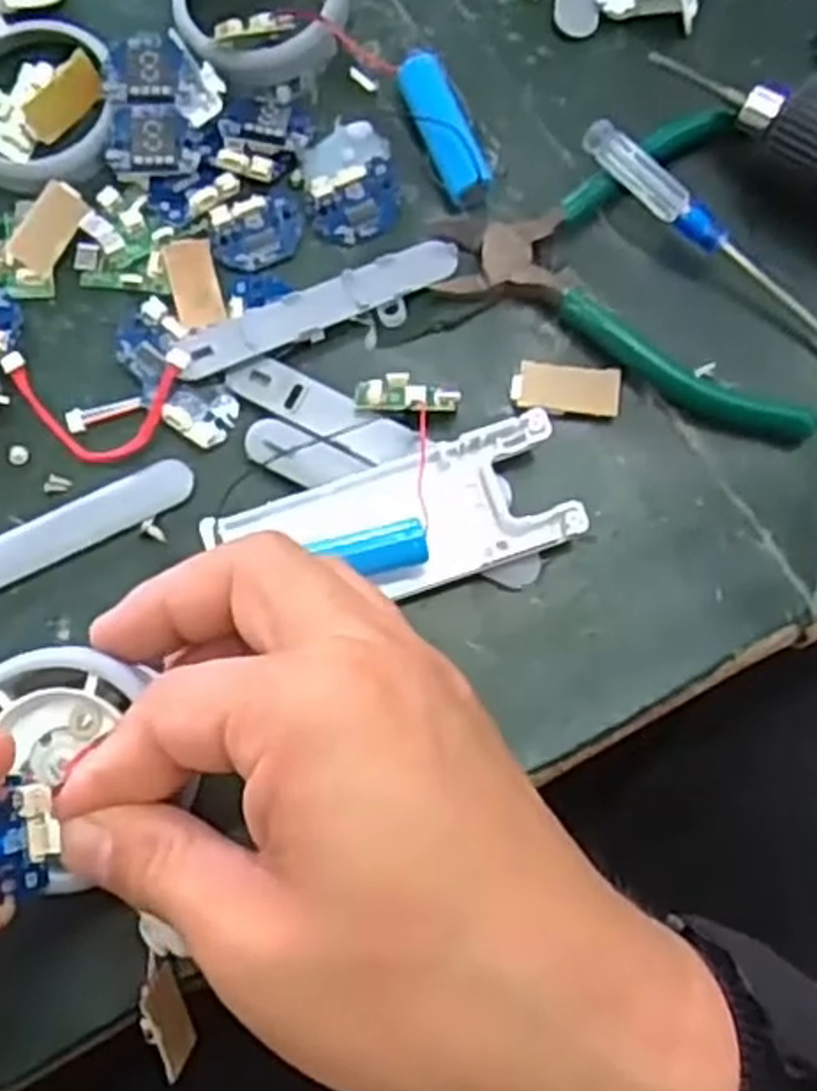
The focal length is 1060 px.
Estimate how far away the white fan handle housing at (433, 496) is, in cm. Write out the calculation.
Opposite edges: (202, 544), (551, 429)
Real size ≈ 10.8 cm
Size in the image = sqrt((551 - 202)^2 + (544 - 429)^2) = 367 px
Distance from the camera = focal length * real size / size in the image = 1060 * 10.8 / 367 = 31.2 cm
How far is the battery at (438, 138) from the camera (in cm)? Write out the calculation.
Opposite edges: (409, 54), (473, 195)
Real size ≈ 4.9 cm
Size in the image = sqrt((473 - 409)^2 + (195 - 54)^2) = 155 px
Distance from the camera = focal length * real size / size in the image = 1060 * 4.9 / 155 = 33.5 cm
